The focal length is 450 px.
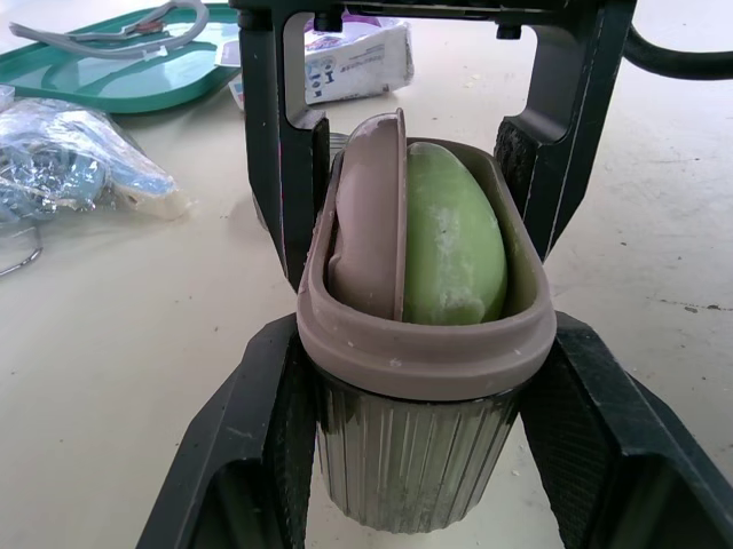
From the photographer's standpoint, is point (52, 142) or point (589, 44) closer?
point (589, 44)

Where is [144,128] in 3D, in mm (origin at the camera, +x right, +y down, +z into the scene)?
(-154, -101, 304)

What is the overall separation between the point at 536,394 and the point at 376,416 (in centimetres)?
3.1

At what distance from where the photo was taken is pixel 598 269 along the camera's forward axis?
0.189 meters

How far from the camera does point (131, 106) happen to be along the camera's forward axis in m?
0.289

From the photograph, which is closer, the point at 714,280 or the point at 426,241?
the point at 426,241

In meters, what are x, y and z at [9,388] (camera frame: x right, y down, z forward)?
(-0.137, 0.043, 0.168)

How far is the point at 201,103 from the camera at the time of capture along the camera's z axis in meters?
0.324

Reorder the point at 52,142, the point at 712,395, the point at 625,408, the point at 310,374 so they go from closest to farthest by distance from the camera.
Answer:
the point at 625,408 → the point at 310,374 → the point at 712,395 → the point at 52,142

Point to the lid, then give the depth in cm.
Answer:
(370, 219), 7.3 cm

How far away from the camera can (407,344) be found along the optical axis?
6.2 centimetres

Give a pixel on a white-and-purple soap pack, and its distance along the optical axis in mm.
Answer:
[364, 54], 279 mm

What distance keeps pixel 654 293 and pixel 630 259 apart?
20 mm

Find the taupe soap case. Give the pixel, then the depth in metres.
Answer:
(411, 456), 0.077 metres

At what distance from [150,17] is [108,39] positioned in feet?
0.154

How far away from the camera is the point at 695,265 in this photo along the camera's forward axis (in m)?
0.186

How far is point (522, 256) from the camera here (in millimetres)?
76

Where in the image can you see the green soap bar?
[455, 246]

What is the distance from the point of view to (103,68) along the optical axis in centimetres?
35.6

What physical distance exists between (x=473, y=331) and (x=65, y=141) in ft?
0.759

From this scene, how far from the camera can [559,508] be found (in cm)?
7.4
